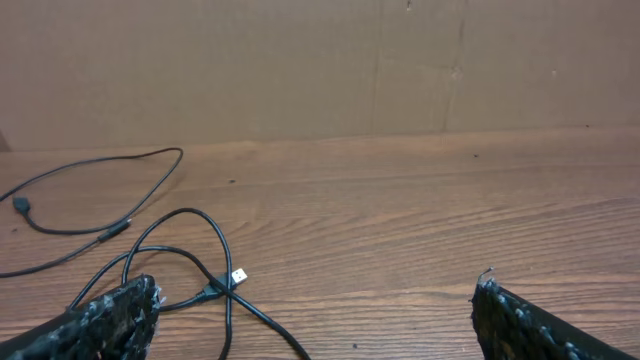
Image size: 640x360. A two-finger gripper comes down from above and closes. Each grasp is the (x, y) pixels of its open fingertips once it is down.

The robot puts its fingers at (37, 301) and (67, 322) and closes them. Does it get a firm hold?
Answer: No

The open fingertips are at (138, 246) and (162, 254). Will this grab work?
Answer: Yes

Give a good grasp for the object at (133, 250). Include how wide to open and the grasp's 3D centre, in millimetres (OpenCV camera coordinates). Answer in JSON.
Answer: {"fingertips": [[76, 281], [105, 301]], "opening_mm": 48, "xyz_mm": [-217, 104, 303]}

